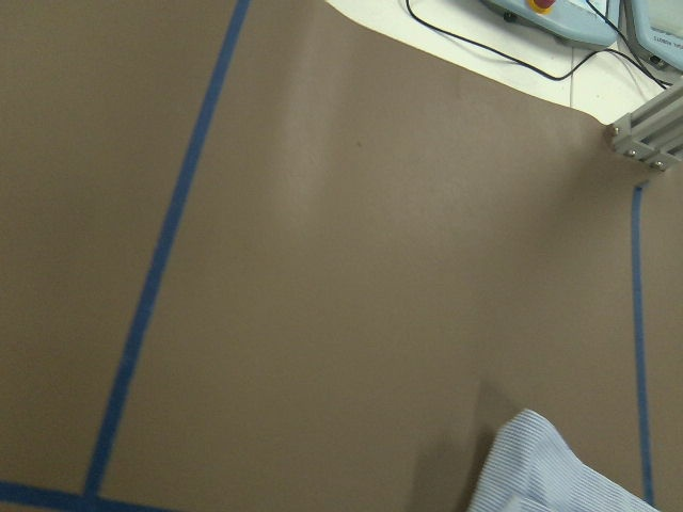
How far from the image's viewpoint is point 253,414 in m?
0.323

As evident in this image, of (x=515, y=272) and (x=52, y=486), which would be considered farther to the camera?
(x=515, y=272)

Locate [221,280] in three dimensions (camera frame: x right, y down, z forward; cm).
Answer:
(-8.3, 1.5, 34.3)

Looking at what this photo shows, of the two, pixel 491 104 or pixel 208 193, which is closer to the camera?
pixel 208 193

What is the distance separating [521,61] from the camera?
637 millimetres

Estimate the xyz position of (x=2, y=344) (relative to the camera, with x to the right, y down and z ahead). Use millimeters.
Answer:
(-202, 51, 294)

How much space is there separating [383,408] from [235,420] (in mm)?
103

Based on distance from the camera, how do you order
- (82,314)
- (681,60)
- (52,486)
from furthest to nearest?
(681,60), (82,314), (52,486)

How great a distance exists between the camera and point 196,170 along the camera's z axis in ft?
1.186

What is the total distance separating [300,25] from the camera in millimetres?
423

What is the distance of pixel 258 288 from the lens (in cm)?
35.0

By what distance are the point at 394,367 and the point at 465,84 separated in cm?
27.1

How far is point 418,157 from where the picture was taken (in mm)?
422

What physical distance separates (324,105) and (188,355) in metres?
0.226

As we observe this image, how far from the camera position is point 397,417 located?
13.81 inches

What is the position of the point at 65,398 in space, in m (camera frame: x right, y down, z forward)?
(-0.165, 0.083, 0.296)

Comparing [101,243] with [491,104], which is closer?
[101,243]

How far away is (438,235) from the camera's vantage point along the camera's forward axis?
0.404 meters

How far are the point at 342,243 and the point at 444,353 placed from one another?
11.4 cm

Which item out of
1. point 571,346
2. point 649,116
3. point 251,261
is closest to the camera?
point 251,261

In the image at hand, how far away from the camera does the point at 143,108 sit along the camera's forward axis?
36.2cm

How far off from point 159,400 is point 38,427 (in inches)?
2.64

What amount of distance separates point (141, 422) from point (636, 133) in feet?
1.566
